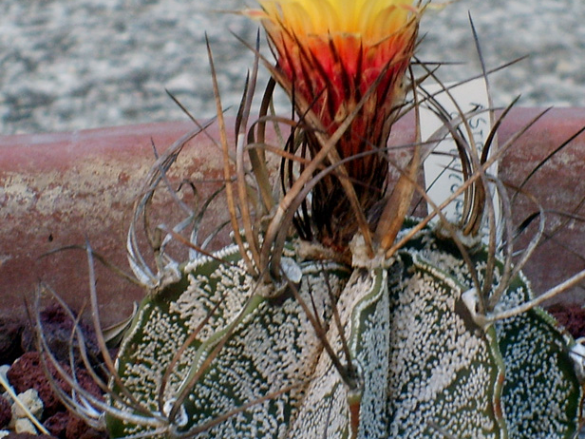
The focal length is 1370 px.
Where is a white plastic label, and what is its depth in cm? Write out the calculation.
Position in the image: (445, 148)
Edge pixels: (443, 215), (462, 84)
Apparent size = sqrt((462 - 443)**2 + (215 - 84)**2) = 132 px
True size ~ 2.8 cm
Depth = focal length * true size / apparent size = 1370 * 2.8 / 132 = 29.1 cm
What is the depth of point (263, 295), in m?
0.231
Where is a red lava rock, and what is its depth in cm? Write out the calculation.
Position in the image: (43, 385)
Edge pixels: (8, 371), (101, 395)
Apparent size = sqrt((101 - 8)**2 + (395 - 371)**2) = 96 px
True size ~ 2.0 cm
Depth = focal length * true size / apparent size = 1370 * 2.0 / 96 = 28.5 cm
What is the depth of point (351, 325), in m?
0.226
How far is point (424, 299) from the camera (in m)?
0.236
